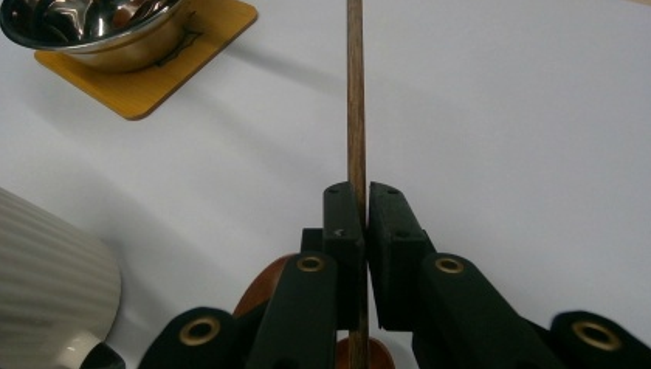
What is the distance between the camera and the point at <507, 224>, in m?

Roughly 0.179 m

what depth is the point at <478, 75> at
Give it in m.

Roughly 0.232 m

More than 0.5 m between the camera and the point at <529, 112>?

No

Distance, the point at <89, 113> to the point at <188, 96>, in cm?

Roughly 7.5 cm

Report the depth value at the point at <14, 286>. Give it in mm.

Roughly 117 mm

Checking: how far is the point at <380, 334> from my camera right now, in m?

Roughly 0.158 m

